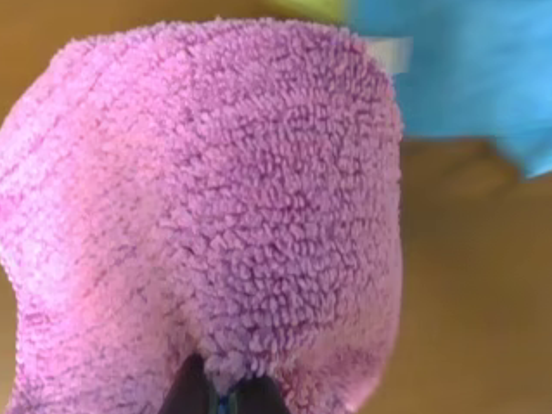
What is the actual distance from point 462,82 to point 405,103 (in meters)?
0.03

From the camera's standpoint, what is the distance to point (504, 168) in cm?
34.9

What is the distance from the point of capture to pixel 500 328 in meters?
0.33

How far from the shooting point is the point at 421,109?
33.1cm

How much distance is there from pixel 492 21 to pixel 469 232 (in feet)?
0.40

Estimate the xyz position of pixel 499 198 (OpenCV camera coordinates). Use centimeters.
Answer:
(13.0, -0.5, 34.5)

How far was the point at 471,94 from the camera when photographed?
33.1 centimetres

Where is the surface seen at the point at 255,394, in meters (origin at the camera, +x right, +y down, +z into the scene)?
(-0.003, 0.027, 0.082)

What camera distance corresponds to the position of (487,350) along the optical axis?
325 millimetres

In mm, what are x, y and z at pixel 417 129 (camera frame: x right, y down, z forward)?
(81, -45, 333)

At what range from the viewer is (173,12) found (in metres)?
0.33

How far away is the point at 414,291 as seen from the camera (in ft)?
1.06

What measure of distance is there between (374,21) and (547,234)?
16.0 centimetres

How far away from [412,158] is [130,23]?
7.31 inches

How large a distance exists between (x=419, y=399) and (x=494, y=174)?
0.14 metres

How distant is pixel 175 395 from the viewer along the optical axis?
3.10 inches

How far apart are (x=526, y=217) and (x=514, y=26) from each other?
11.0 cm

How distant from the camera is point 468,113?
333mm
